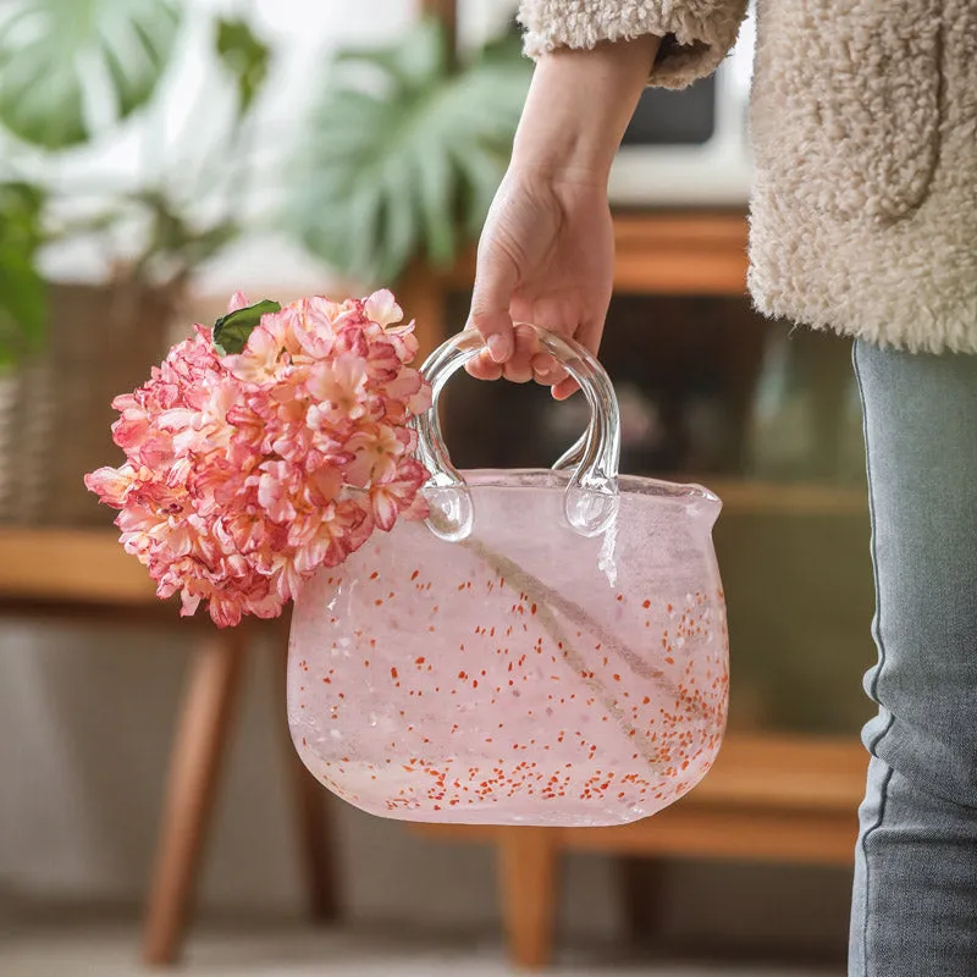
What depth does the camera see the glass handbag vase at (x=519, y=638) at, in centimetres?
From the lens, the glass handbag vase at (x=519, y=638) is about 111.5 centimetres away.
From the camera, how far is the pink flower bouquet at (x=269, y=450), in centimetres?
In camera coordinates, the pink flower bouquet at (x=269, y=450) has a depth of 108.3 centimetres.
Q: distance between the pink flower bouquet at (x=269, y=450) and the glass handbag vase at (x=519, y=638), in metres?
The estimated distance from the glass handbag vase at (x=519, y=638) to the pink flower bouquet at (x=269, y=450) is 0.158 metres.
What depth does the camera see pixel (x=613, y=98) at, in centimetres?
The range from the camera to pixel (x=613, y=98) is 121.8 centimetres.
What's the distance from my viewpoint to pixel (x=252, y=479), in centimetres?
The distance between the lens and pixel (x=252, y=479) is 107.8 centimetres.
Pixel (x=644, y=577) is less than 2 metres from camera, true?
yes
